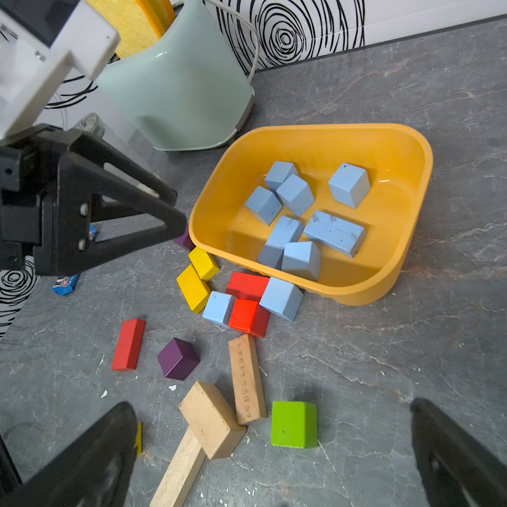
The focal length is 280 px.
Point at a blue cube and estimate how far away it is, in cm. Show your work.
Position in the image: (350, 183)
Edges: (334, 173), (364, 196)
Span in pixels = √((364 - 334)² + (196 - 173)²) = 38 px
Actual span ≈ 4.0 cm
Distance = focal length · actual span / span in pixels = 280 · 4.0 / 38 = 29.5 cm
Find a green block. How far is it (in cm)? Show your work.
Position in the image: (293, 414)
Edges: (271, 424), (317, 424)
Span in pixels = 317 - 271 = 46 px
Actual span ≈ 3.7 cm
Distance = focal length · actual span / span in pixels = 280 · 3.7 / 46 = 22.5 cm
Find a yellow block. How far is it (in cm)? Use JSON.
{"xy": [194, 289], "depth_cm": 36.0}
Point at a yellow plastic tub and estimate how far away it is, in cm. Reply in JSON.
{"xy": [386, 148], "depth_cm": 28.3}
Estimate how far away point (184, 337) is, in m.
0.352
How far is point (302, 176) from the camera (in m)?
0.372
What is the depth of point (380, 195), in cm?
30.8
